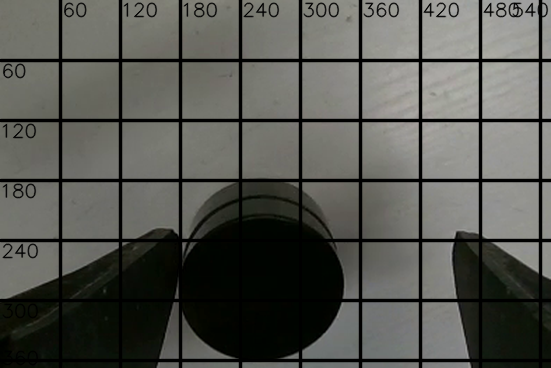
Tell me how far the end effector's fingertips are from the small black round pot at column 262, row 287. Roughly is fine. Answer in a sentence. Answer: The separation between the fingertips and the small black round pot at column 262, row 287 measures 18 mm.
